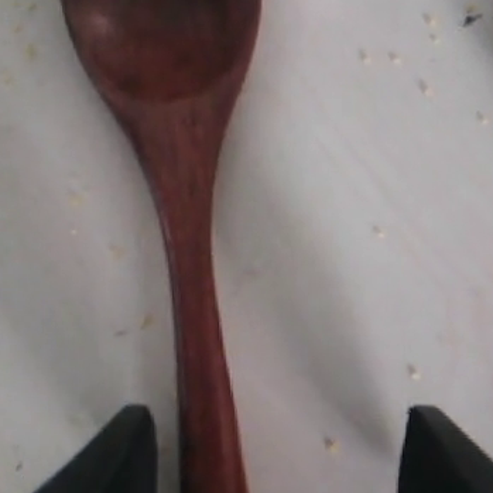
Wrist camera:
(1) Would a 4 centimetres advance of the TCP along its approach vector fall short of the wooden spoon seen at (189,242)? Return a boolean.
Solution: False
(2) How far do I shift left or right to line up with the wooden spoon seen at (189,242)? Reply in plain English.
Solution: For the fingers to line up with the wooden spoon seen at (189,242), the hand should shift 1.8 centimetres left.
